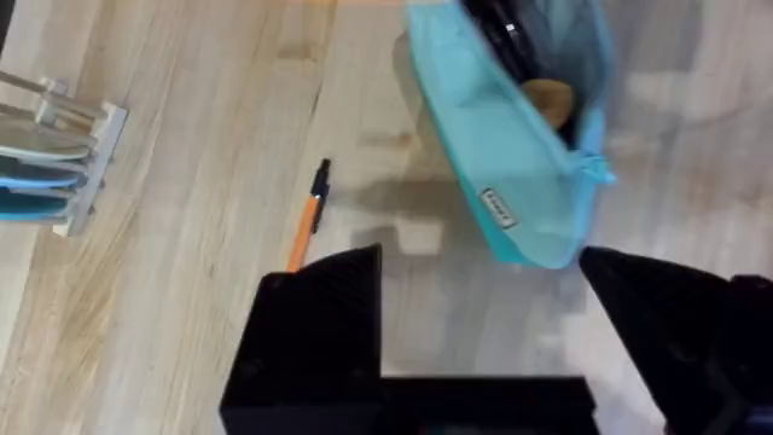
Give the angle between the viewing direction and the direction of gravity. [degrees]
about 8°
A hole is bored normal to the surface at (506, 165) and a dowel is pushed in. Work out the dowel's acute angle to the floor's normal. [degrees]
about 50°
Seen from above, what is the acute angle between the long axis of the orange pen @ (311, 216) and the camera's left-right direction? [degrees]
about 73°
